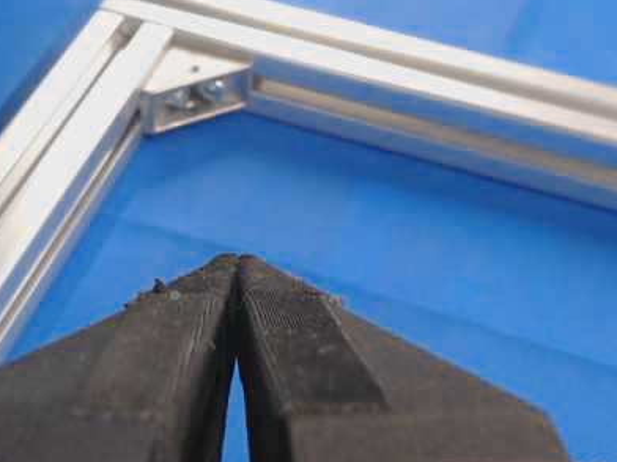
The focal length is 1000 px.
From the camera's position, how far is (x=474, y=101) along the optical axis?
329 mm

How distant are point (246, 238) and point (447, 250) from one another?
6.4cm

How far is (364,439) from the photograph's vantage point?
0.075 m

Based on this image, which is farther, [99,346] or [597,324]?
[597,324]

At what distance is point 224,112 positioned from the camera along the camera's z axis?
0.347 metres

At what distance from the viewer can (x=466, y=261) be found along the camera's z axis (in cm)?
31.8

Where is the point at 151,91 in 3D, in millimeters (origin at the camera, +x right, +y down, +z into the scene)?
(-51, -46, 326)

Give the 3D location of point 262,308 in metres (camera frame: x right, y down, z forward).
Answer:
(-0.006, 0.009, 0.120)

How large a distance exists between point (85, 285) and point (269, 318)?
7.42 inches

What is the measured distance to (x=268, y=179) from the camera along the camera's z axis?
0.334 m

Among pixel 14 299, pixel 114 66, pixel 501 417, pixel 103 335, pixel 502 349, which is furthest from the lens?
pixel 114 66

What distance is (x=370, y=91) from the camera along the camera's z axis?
0.336m

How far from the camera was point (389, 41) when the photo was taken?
1.145 feet

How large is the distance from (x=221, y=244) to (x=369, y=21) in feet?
0.458

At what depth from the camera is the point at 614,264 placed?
325mm

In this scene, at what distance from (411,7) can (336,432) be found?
359mm

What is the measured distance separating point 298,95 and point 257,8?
0.035 meters

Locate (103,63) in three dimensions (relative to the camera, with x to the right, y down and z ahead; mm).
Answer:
(-70, -57, 337)

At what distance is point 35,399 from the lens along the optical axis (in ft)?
0.267

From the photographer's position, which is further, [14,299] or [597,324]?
[597,324]

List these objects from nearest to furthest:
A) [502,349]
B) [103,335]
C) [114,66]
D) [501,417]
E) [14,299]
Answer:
[501,417] → [103,335] → [14,299] → [502,349] → [114,66]

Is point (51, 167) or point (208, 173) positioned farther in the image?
point (208, 173)

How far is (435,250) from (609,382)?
0.065m
